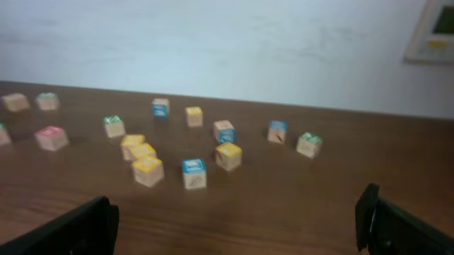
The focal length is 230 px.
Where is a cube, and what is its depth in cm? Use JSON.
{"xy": [194, 168], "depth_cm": 32.6}
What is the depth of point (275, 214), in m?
0.300
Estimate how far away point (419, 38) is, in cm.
48.3
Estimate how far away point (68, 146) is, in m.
0.416
